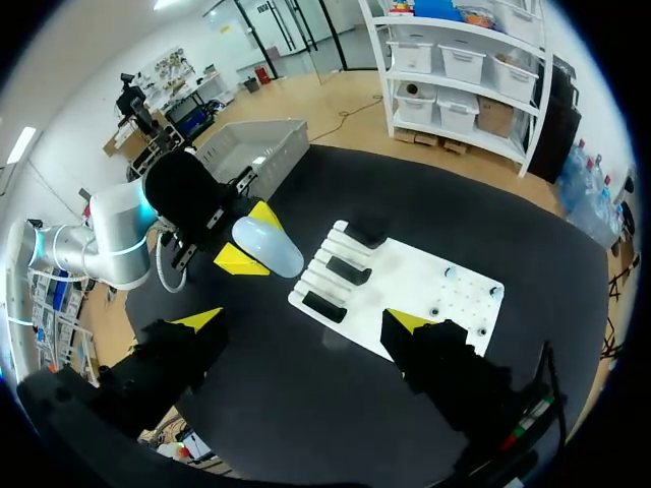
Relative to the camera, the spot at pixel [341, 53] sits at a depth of 2.34 m.
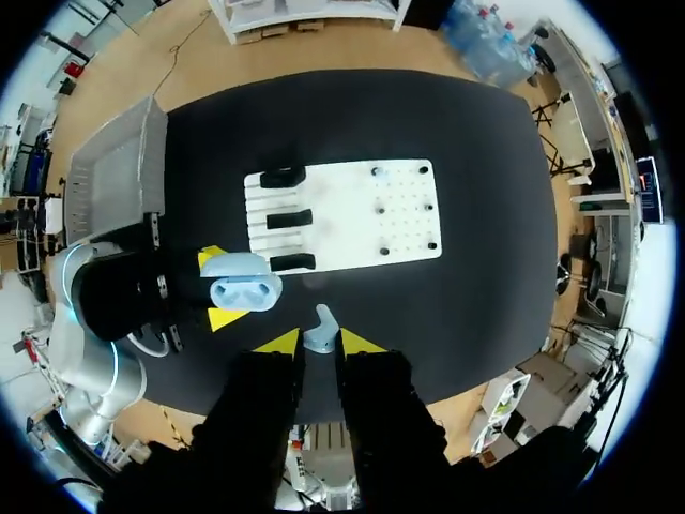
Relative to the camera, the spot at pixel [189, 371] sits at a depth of 0.36 m.
